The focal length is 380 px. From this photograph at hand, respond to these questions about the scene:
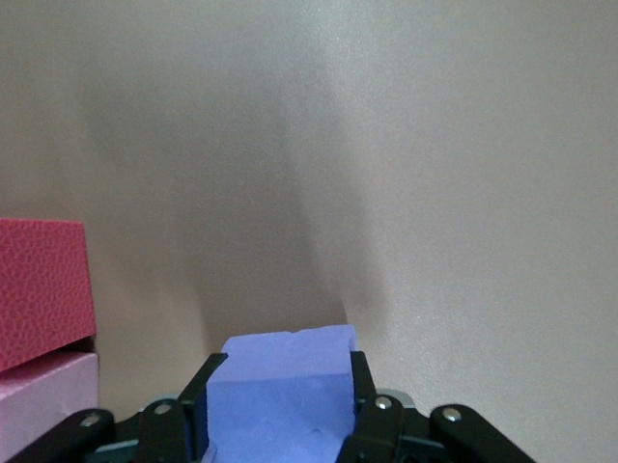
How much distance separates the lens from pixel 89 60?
0.200 metres

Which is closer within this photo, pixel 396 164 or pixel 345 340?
pixel 345 340

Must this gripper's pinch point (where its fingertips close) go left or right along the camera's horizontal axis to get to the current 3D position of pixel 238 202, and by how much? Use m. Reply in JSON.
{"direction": "left", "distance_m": 0.027}

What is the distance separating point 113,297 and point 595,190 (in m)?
0.251

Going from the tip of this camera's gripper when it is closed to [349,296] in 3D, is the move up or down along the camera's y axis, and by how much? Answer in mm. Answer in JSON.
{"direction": "up", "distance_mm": 28}

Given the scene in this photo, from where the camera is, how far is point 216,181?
19.4cm

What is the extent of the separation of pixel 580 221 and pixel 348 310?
0.404 feet

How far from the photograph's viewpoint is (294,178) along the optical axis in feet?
0.629

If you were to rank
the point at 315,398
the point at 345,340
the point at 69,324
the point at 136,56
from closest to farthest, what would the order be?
the point at 315,398 → the point at 345,340 → the point at 69,324 → the point at 136,56

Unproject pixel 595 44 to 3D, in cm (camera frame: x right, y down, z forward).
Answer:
(14.1, -9.4, 18.4)

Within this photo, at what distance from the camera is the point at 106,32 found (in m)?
0.200

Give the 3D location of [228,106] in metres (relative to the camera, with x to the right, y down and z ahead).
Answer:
(-0.043, -0.066, 0.195)

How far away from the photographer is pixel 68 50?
20.1 cm

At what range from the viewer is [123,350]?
19.5 centimetres

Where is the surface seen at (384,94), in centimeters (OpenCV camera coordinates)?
(3.7, -7.1, 19.0)

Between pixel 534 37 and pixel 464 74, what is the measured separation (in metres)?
0.039

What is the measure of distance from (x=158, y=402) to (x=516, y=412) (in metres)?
0.167

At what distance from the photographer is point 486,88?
0.187m

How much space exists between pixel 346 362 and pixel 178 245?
0.363ft

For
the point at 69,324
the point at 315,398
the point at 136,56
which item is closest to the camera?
the point at 315,398

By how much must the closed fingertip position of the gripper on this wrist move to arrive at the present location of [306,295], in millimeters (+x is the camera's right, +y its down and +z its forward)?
(8, -28, 26)

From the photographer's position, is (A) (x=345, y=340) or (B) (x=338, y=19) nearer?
(A) (x=345, y=340)

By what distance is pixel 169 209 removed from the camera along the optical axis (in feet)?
0.640

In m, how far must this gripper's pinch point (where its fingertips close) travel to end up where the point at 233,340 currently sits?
0.027

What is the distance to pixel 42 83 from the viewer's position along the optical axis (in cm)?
20.1

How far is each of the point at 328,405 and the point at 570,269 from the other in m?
0.143

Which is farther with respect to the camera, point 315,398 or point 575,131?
point 575,131
